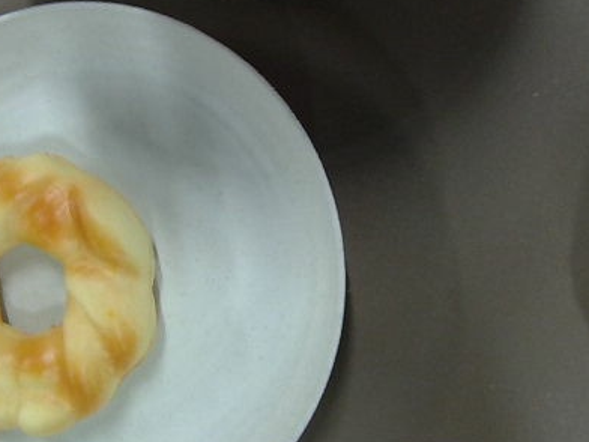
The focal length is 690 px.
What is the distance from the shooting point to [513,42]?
25.6 cm

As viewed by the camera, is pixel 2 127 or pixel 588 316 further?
pixel 2 127

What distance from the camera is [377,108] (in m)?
0.27

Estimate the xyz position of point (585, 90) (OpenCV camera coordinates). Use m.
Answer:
(0.106, -0.047, 0.254)

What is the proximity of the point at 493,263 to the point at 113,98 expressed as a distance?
162 mm

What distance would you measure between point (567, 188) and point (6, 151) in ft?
0.73

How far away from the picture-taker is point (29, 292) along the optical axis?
0.29m

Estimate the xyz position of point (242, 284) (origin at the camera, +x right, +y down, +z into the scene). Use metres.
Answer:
(-0.020, 0.025, 0.275)

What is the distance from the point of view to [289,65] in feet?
0.89

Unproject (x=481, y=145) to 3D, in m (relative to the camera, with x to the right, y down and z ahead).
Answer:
(0.070, -0.028, 0.261)

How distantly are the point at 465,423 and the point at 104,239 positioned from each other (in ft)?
0.49

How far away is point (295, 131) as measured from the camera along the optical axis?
25.1 cm

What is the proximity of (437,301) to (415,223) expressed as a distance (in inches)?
1.20

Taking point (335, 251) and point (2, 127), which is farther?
point (2, 127)

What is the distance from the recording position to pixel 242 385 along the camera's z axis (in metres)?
0.28

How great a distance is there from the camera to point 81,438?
287mm

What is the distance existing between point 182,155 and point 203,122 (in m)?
0.02

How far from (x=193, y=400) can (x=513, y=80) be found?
17.5cm

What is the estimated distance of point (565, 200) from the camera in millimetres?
258

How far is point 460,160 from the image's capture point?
262 mm
